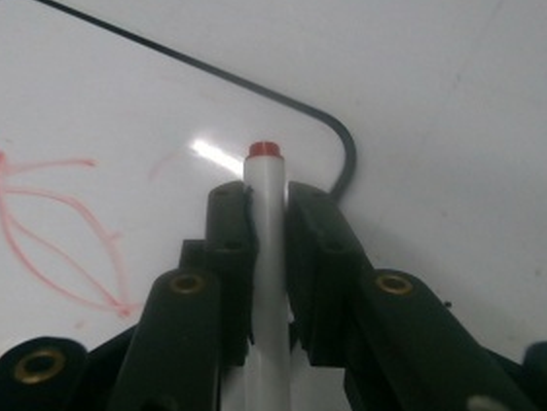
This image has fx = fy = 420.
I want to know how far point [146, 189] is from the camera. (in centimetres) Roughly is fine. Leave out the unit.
14
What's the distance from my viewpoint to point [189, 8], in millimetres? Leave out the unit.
183
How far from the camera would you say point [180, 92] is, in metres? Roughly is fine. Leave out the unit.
0.16
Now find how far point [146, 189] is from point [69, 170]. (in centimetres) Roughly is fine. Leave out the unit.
3
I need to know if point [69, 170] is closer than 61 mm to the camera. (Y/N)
N
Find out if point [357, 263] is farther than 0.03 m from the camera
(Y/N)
Y
